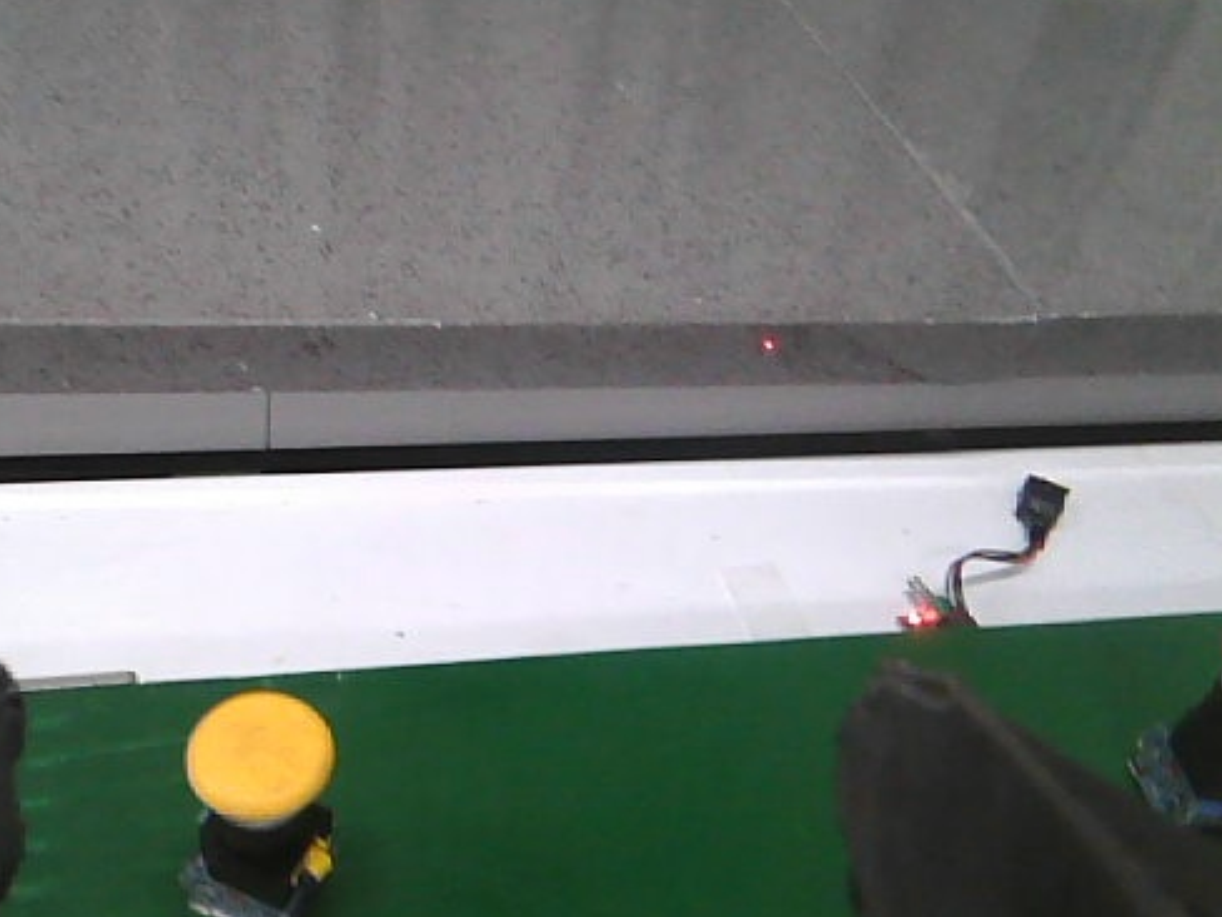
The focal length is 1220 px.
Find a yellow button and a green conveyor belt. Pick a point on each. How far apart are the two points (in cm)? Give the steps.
Yellow button: pixel (259, 752), depth ≈ 31.3 cm
Green conveyor belt: pixel (587, 883), depth ≈ 38.1 cm
Offset across the image ≈ 10.7 cm
Depth offset = 38.1 - 31.3 = 6.8 cm
Straight-line distance = √(offset across the image² + depth offset²) = √(10.7² + 6.8²) = 12.7 cm
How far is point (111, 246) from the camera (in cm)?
56.6
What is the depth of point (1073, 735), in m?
0.44
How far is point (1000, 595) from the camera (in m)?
0.58
